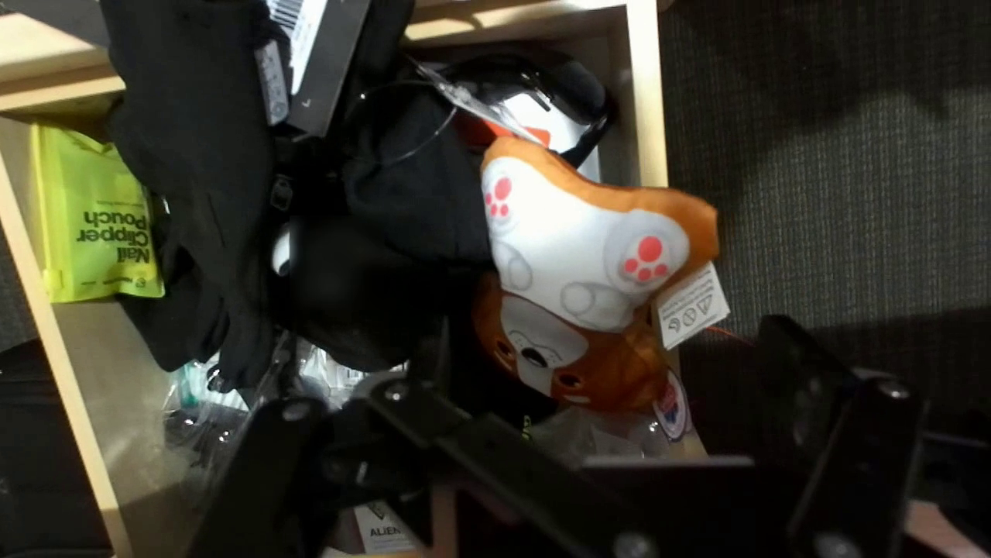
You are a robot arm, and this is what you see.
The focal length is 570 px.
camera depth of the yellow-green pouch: 12 inches.
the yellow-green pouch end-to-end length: 4 inches.
